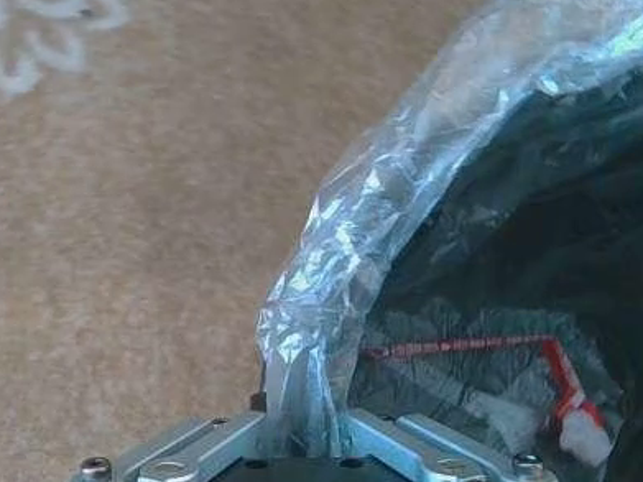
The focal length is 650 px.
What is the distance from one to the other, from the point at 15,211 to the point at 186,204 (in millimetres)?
130

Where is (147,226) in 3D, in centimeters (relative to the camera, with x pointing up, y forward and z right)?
(1.2, 49.9, -13.7)

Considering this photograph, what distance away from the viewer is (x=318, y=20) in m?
0.60

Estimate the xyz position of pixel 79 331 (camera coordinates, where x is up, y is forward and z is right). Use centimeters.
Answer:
(-6.7, 46.3, -17.9)

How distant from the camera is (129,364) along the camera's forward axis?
0.47 metres

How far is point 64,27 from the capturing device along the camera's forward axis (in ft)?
1.71

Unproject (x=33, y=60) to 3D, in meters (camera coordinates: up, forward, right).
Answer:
(0.147, 0.506, -0.233)

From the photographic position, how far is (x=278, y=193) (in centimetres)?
53.9

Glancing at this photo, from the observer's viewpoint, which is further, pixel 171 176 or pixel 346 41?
pixel 346 41

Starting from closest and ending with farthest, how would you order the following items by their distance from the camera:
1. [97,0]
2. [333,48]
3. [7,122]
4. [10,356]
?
[10,356] → [7,122] → [97,0] → [333,48]

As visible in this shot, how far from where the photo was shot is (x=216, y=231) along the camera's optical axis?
51.5cm

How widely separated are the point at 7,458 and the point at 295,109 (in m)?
0.36

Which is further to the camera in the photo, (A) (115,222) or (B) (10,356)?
(A) (115,222)

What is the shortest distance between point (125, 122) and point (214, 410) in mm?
240

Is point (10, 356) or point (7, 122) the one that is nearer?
point (10, 356)

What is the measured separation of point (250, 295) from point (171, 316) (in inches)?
2.53

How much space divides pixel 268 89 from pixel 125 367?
0.863 ft

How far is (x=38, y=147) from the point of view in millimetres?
489

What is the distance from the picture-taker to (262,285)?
1.685ft

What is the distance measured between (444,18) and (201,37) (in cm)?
23.8

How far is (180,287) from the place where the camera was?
1.621 feet

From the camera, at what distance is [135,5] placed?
0.55m

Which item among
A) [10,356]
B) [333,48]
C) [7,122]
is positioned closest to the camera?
[10,356]
